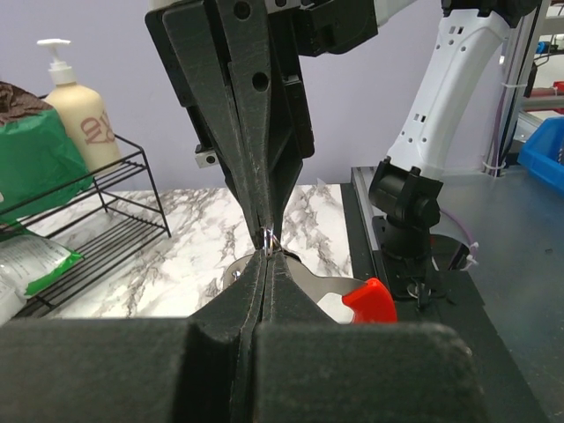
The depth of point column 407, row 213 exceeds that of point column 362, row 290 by 28.9 centimeters.
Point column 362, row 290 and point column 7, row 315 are 47.4 centimeters apart.
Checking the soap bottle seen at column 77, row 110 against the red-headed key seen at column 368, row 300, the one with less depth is the red-headed key.
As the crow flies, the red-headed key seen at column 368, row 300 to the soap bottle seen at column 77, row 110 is 49.6 centimeters.
